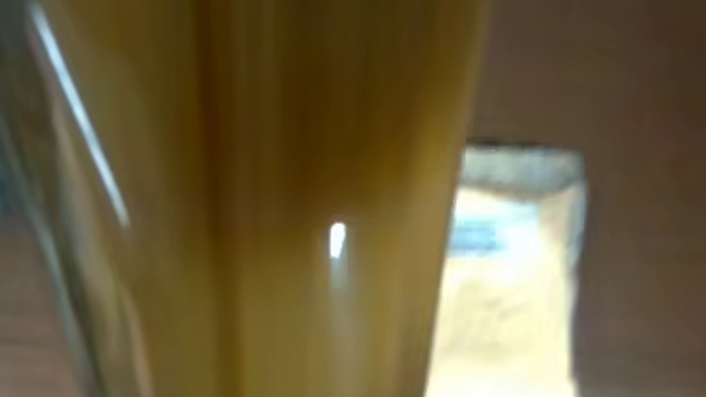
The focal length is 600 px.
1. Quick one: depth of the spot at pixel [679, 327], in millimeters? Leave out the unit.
424
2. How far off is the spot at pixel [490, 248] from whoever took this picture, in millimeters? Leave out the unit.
390
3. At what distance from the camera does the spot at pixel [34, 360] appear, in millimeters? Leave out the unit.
367
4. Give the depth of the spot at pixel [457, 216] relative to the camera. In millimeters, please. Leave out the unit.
388
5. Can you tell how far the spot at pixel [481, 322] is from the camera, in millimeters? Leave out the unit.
386
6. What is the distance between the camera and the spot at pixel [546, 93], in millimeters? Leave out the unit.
415
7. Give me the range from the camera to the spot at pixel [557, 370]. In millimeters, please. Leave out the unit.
388
